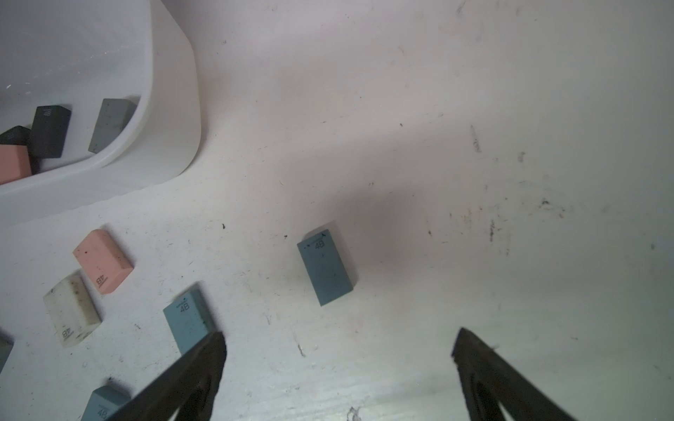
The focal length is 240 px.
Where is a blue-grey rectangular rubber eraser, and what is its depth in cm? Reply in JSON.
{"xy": [324, 265], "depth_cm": 16.7}
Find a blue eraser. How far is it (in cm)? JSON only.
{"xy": [188, 316], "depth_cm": 17.1}
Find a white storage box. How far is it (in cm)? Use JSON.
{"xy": [85, 51], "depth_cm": 22.3}
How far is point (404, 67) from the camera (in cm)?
19.6
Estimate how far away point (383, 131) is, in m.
0.19
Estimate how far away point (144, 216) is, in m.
0.20
